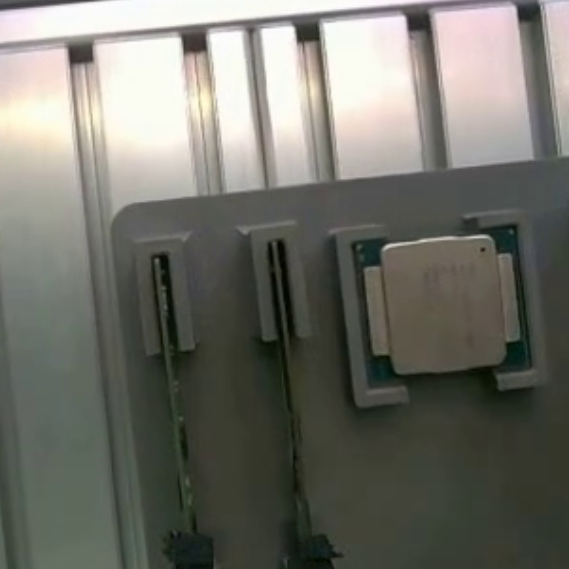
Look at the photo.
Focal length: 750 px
Query: Is the processor chip at (x=445, y=309) more than 7 cm wide, edge to edge? Write 1 for yes and 0 for no.
Result: 0
Query: Guess how far the processor chip at (x=445, y=309) is from the lens.
Result: 23.9 cm
